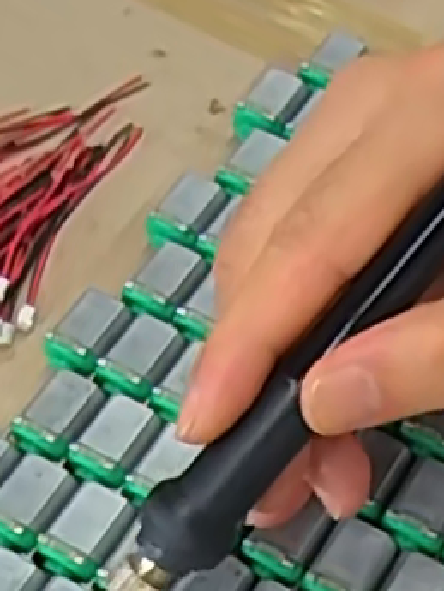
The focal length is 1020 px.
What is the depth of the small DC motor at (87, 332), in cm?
31.5
